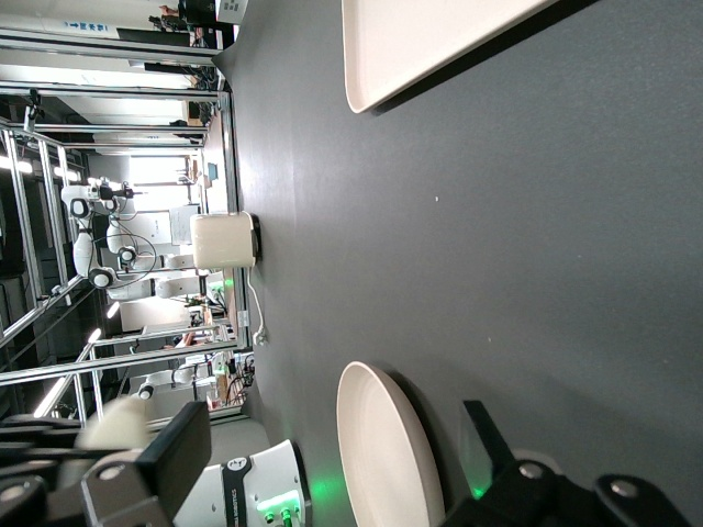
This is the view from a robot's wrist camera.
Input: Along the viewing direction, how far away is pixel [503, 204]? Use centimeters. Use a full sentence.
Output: The z-distance from the camera to pixel [503, 204] is 23.0 centimeters.
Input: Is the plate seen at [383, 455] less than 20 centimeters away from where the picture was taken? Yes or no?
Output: no
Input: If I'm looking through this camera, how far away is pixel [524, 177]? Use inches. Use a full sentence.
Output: The estimated depth of pixel [524, 177] from the camera is 8.4 inches.
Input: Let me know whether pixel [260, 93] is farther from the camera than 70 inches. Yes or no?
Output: no
